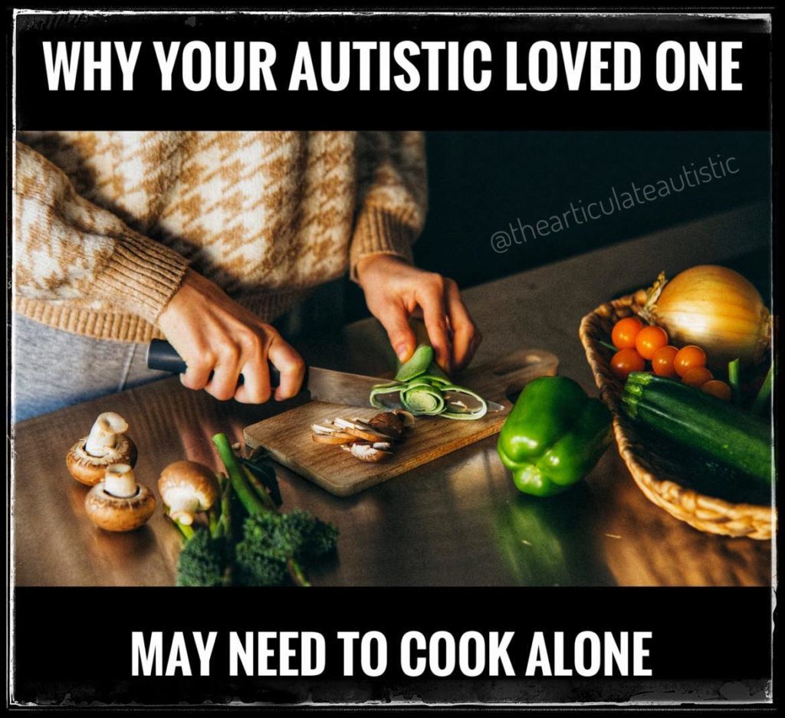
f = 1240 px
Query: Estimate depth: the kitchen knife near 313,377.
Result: 111.0cm, roughly.
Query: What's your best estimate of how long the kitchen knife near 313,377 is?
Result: Probably 32.3cm.
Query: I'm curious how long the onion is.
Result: I'd say 11.0cm.
